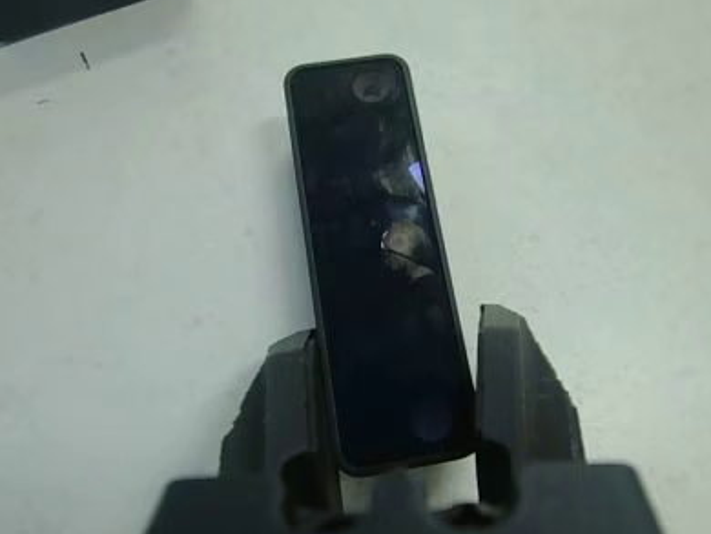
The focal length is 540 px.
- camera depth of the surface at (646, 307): 5.2 inches
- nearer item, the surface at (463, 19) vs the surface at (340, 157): The surface at (340, 157)
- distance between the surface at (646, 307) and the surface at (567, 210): 1.3 inches
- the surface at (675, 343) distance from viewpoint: 5.0 inches
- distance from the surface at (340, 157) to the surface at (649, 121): 3.8 inches
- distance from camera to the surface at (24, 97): 5.5 inches
